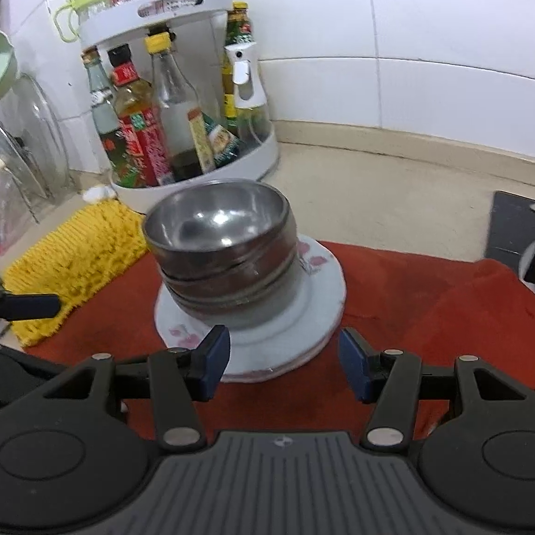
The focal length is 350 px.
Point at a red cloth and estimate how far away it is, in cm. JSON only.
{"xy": [439, 309], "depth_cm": 26.4}
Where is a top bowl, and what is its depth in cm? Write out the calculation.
Pixel: (204, 229)
Edges: (152, 253), (281, 194)
Apparent size = √((281 − 152)² + (253 − 194)²) = 142 px
Actual size ≈ 10.8 cm
Depth = focal length × actual size ÷ apparent size = 350 × 10.8 ÷ 142 = 26.6 cm
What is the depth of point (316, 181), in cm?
52.0
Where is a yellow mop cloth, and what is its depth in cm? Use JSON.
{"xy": [95, 246], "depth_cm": 44.6}
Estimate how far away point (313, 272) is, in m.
0.322
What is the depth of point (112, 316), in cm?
35.5
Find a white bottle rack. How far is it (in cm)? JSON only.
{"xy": [121, 23], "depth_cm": 32.5}
